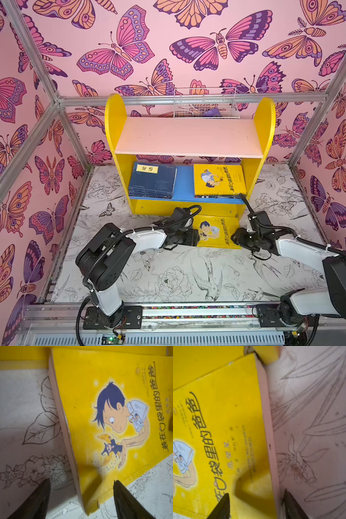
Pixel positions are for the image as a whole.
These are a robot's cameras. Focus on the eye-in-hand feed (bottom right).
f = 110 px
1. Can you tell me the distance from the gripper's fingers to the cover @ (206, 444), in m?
0.068 m
